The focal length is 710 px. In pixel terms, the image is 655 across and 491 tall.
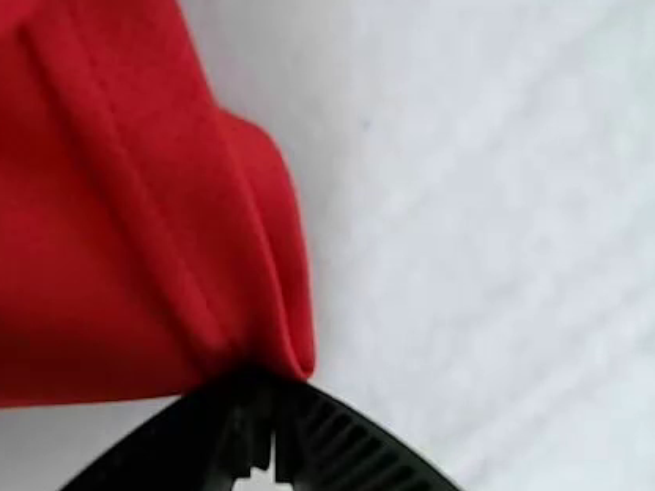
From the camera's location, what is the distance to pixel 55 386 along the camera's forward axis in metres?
0.133

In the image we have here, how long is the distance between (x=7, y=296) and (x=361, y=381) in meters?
0.092

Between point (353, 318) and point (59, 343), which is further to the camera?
point (353, 318)

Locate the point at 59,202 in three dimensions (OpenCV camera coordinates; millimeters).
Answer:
(-46, -7, 121)

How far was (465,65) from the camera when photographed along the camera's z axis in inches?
5.92

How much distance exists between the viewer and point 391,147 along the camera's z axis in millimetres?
155

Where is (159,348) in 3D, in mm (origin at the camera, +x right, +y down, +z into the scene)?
(-32, 20, 135)

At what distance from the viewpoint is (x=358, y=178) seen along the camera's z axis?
15.6 cm

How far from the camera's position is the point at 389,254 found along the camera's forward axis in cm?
16.6

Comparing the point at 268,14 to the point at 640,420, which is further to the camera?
the point at 640,420

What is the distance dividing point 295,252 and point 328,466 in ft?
0.167

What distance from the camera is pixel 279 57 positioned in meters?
0.142

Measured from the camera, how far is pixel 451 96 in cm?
15.3

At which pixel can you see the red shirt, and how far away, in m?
(10, 189), 0.119 m

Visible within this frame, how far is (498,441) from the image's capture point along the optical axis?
19.9 centimetres

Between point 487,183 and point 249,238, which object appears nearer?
point 249,238

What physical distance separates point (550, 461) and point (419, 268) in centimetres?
8.1

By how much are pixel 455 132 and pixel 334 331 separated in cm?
5.5
